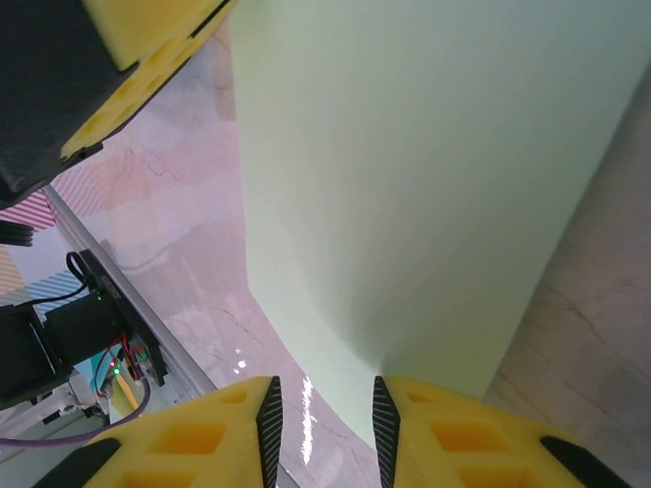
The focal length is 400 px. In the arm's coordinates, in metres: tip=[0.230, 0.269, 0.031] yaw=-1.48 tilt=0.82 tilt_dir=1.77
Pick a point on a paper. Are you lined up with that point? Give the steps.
Paper: at (427, 182)
Spot straight below the gripper: (390, 346)
Offset right in the image ≈ 0.005 m
Offset up in the image ≈ 0.048 m
Image right, in the arm's axes = (cos(yaw), sin(yaw)) = (cos(-1.48), sin(-1.48)) = (0.091, -0.996)
Image up, in the arm's axes = (-sin(yaw), cos(yaw)) = (0.996, 0.091)
Move = offset right · image right + offset up · image up = 0.005 · (0.091, -0.996) + 0.048 · (0.996, 0.091) = (0.048, -0.001) m
Goal = tip + move = (0.230, 0.269) + (0.048, -0.001) = (0.278, 0.268) m
Distance to move = √(0.048² + (-0.001)²) = 0.048 m
Lined up (within 0.02 m)? 0.048 ≥ 0.02, so no
